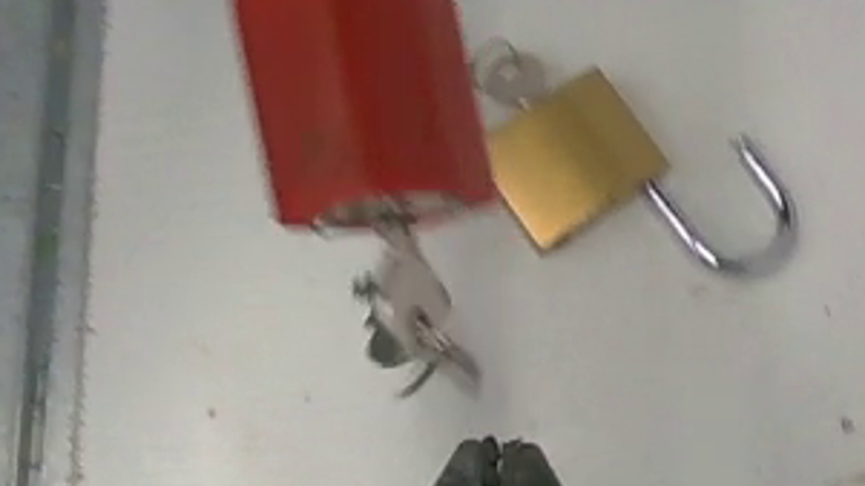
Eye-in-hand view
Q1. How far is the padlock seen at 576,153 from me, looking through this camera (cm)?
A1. ~33.7 cm

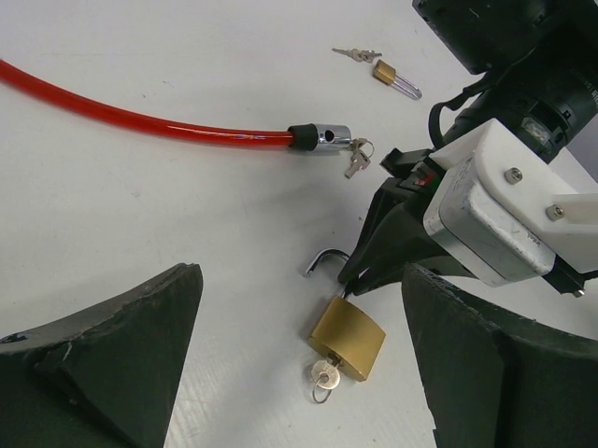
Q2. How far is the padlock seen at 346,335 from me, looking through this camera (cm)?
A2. ~24.8 cm

